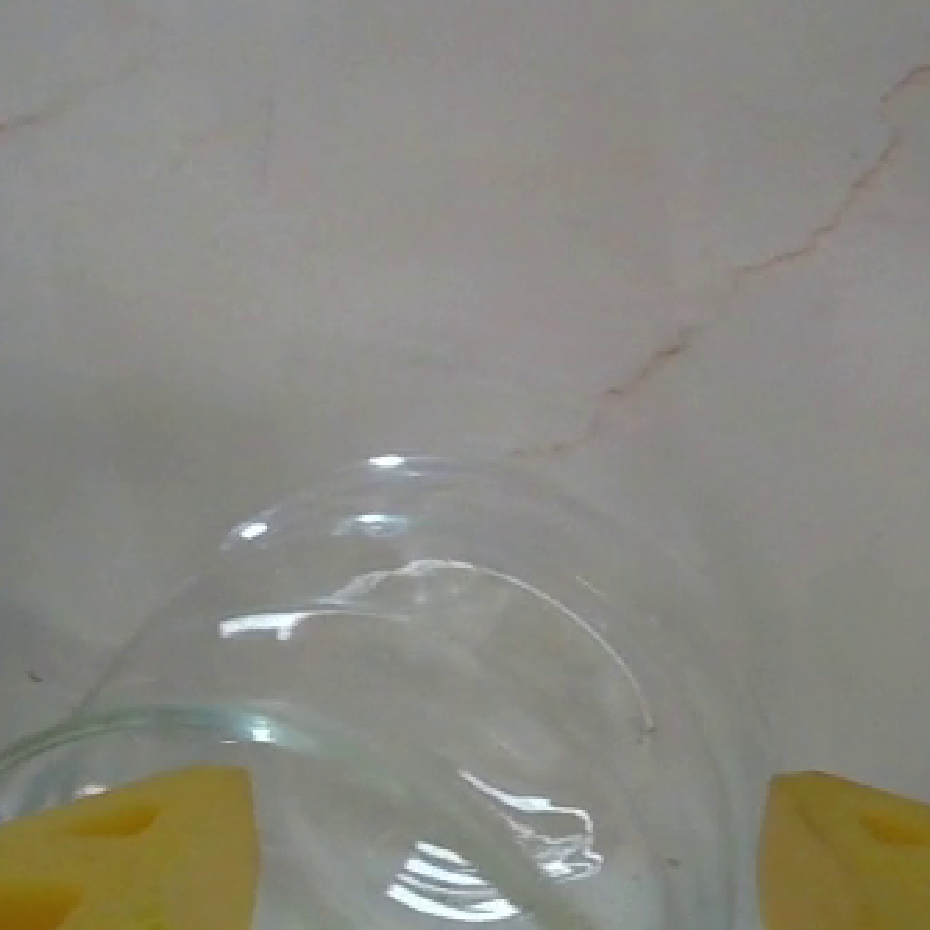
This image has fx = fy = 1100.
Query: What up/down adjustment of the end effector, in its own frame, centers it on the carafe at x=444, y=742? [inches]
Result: Down: 2.5 in
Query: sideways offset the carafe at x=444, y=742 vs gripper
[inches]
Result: Left: 0.4 in
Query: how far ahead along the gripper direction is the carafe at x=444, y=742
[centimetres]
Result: Around 7.8 cm
